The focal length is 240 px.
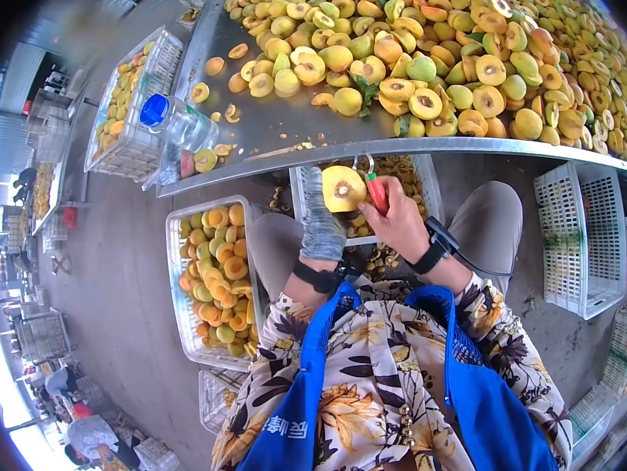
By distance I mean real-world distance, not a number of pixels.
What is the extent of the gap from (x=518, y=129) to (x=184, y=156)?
0.73m

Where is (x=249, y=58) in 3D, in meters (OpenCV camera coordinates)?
(-0.186, -0.499, 0.527)

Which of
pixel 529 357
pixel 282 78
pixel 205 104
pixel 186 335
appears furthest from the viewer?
pixel 186 335

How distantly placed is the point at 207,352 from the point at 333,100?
86.7 cm

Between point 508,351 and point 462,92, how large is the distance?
0.43 metres

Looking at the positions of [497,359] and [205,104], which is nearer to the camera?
[497,359]

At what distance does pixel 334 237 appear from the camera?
13.36 inches

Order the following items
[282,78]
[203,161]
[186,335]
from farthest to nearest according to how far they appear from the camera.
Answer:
[186,335]
[203,161]
[282,78]

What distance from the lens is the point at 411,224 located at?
11.58 inches

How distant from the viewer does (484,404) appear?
13.4 centimetres

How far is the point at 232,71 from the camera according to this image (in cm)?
54.6

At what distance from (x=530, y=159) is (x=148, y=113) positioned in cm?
122.4

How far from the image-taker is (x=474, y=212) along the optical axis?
39.0cm

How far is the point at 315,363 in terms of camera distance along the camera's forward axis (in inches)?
8.24

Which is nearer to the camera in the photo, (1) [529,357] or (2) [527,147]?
(1) [529,357]

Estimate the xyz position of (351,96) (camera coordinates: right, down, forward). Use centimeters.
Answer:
(7.1, -27.3, 41.1)

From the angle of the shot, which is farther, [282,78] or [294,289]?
[282,78]

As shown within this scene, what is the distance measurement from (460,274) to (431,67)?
37.8 centimetres

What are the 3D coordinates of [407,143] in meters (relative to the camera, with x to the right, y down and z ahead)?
(0.157, -0.156, 0.364)

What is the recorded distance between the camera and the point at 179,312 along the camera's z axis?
0.71 m

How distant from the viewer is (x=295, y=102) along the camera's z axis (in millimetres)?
480

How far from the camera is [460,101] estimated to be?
33.5 centimetres

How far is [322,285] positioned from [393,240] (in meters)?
0.12
